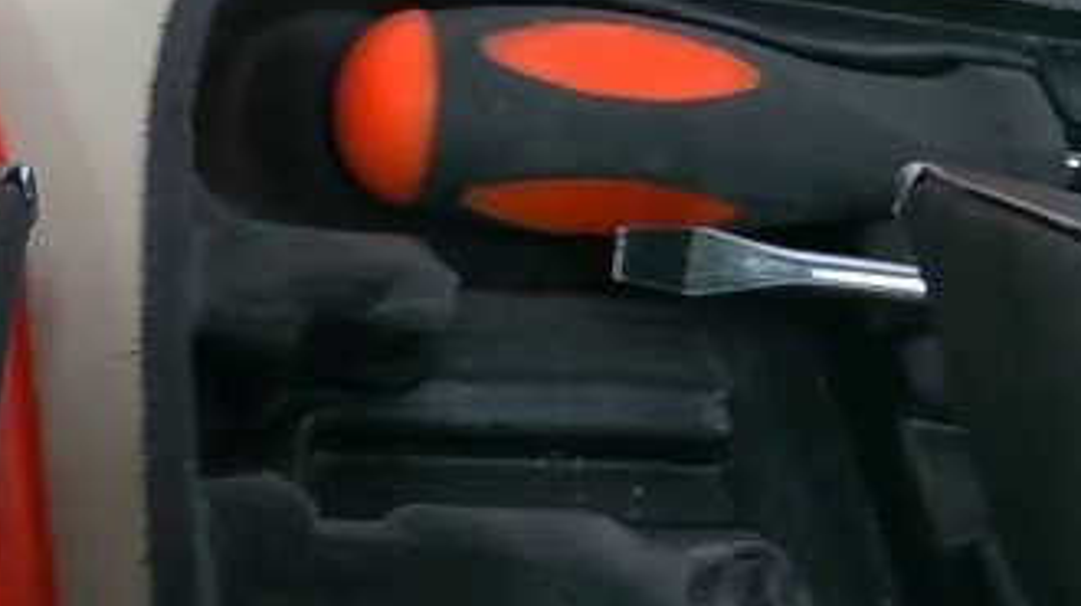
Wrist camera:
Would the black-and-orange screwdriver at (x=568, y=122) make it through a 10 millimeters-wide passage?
no
